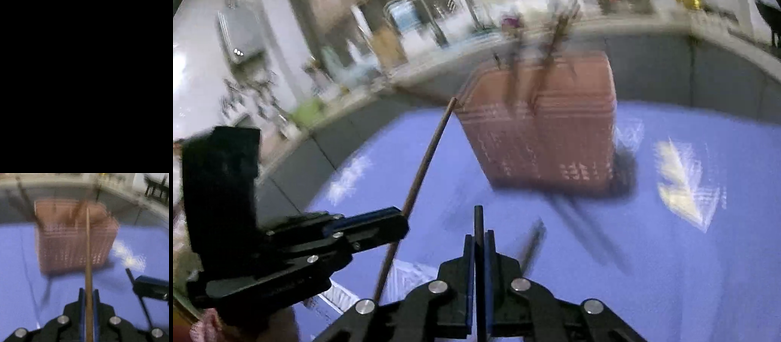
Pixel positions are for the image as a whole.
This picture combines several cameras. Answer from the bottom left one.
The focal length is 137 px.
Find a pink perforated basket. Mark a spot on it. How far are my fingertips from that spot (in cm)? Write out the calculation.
Where the fingertips would meet: pixel (87, 298), depth: about 13.1 cm
Pink perforated basket: pixel (74, 246), depth: about 24.9 cm
Ahead = object depth - fingertip depth = 24.9 - 13.1 = 11.8 cm
Right of the fingertips: about -2.4 cm
Down from the fingertips: about -6.4 cm
Straight-line distance = sqrt(ahead^2 + right^2 + down^2) = sqrt(11.8^2 + (-2.4)^2 + (-6.4)^2) = 13.6 cm
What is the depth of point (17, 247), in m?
0.305
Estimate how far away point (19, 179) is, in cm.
55.1
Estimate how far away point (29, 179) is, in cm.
57.4
